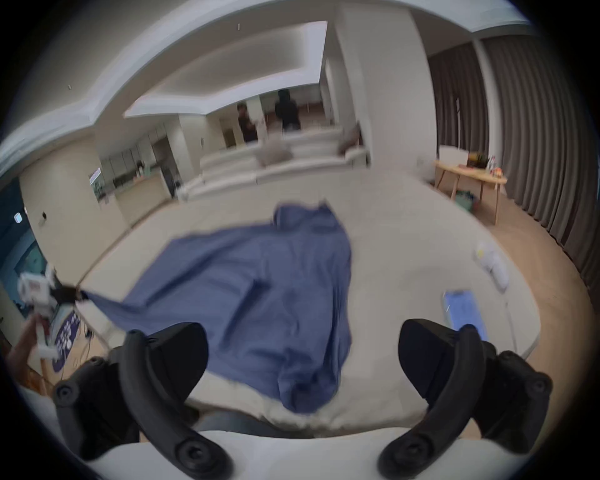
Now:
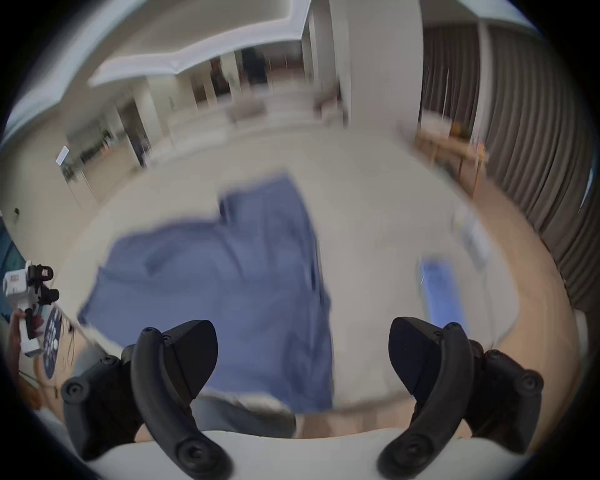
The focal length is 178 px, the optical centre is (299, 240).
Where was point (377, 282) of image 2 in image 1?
[405, 315]
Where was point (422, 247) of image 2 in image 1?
[447, 279]
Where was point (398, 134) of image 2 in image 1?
[419, 170]
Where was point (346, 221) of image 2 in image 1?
[374, 258]
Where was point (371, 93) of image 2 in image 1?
[390, 131]
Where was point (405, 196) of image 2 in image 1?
[428, 232]
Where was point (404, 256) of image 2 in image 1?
[429, 289]
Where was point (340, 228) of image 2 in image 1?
[368, 266]
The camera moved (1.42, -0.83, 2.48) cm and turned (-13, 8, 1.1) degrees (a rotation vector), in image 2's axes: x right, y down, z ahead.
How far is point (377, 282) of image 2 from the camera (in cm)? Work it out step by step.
In image 1: (405, 315)
Lens distortion: too large to triangulate
Estimated depth ≈ 27.7 cm
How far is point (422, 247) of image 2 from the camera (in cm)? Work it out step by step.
In image 1: (447, 279)
Lens distortion: too large to triangulate
Estimated depth ≈ 31.1 cm
